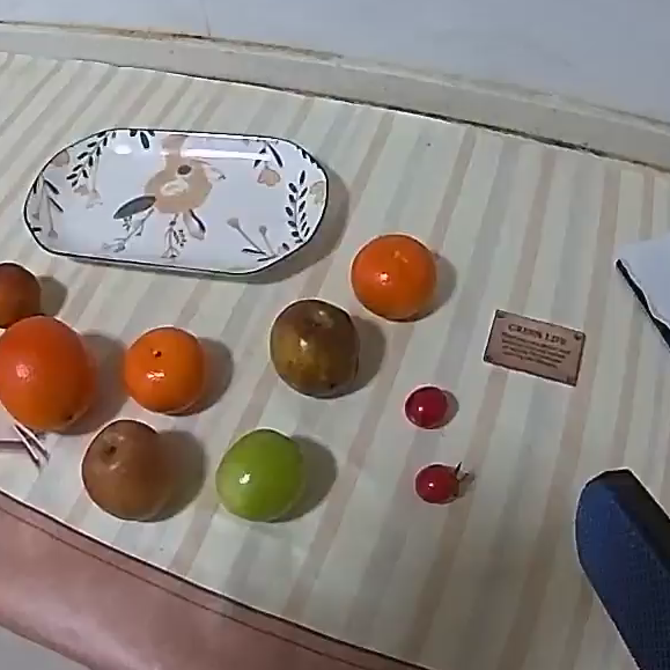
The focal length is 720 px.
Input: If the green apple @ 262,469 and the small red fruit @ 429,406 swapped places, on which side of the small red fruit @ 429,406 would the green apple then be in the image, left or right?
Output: Right.
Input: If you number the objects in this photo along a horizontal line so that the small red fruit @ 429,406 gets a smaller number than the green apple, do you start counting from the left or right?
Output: Right.
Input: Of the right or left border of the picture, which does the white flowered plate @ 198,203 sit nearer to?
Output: Left.
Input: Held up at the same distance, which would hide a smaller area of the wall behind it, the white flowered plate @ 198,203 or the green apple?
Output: The green apple.
